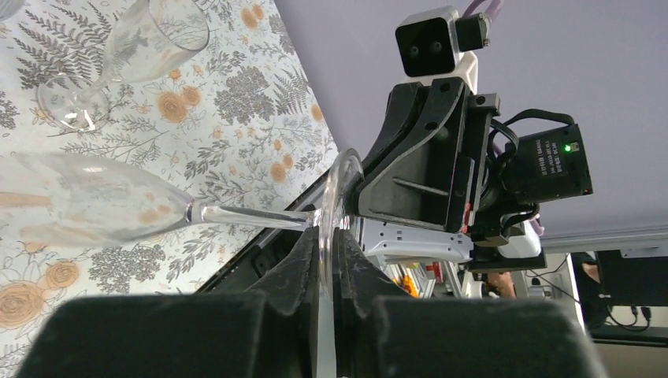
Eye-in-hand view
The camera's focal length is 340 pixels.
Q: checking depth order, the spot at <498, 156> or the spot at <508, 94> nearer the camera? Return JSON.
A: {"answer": "spot at <498, 156>"}
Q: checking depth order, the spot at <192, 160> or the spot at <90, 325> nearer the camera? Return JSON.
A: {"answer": "spot at <90, 325>"}
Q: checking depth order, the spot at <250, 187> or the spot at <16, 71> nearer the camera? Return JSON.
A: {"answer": "spot at <16, 71>"}
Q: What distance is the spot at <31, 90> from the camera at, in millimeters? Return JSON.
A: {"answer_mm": 350}
